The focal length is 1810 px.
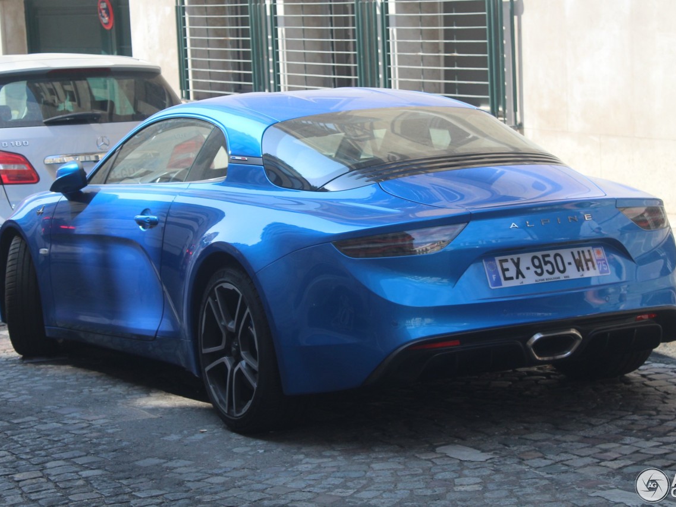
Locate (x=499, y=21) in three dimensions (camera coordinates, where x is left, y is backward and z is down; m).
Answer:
(-1.56, -17.53, -2.25)

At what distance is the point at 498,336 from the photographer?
6675 millimetres

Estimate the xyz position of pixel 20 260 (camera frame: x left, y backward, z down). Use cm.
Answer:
(175, -997, 4)

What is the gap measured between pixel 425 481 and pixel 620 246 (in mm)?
1370

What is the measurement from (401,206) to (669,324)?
1.25 metres

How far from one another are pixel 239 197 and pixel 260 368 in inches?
32.7

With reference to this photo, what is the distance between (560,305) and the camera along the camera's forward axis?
6783mm

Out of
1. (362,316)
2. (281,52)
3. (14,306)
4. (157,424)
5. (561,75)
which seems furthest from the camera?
(281,52)

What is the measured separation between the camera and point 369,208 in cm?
681

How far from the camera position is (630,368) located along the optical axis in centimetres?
824

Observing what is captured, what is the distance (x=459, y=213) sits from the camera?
263 inches

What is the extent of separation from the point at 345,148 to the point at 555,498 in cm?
214

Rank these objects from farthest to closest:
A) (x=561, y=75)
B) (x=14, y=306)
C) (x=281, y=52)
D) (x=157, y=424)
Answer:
(x=281, y=52) > (x=561, y=75) > (x=14, y=306) > (x=157, y=424)

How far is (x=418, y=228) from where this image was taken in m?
6.60

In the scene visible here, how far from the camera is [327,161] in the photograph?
7375mm

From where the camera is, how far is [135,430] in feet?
25.1

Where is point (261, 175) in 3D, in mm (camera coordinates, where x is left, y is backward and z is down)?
(319, -7587, -326)

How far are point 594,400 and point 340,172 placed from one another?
155cm

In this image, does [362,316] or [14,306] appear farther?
[14,306]

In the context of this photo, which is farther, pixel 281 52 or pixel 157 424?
pixel 281 52

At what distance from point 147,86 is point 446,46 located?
7.51 metres

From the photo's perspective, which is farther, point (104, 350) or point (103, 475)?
point (104, 350)

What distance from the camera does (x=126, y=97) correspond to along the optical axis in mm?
12715
